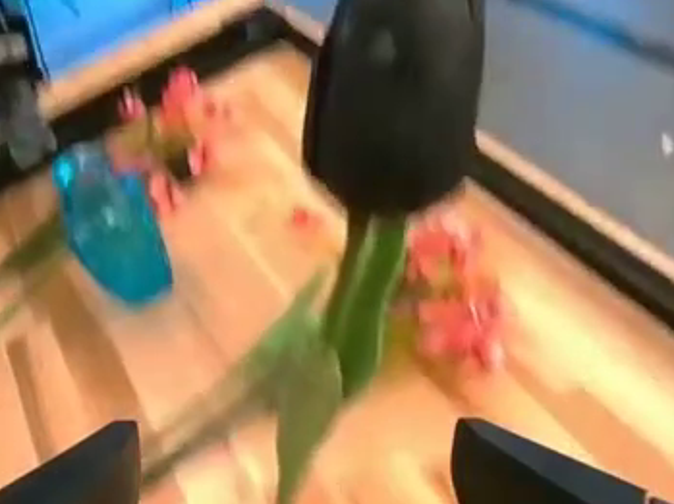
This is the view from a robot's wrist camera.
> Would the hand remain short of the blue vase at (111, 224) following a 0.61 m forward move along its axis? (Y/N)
N.
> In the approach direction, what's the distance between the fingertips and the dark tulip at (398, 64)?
2.6 cm.
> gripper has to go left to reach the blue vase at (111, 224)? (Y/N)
Y.
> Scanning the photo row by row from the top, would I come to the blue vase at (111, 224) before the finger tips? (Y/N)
Y.
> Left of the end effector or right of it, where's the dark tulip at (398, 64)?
Right.
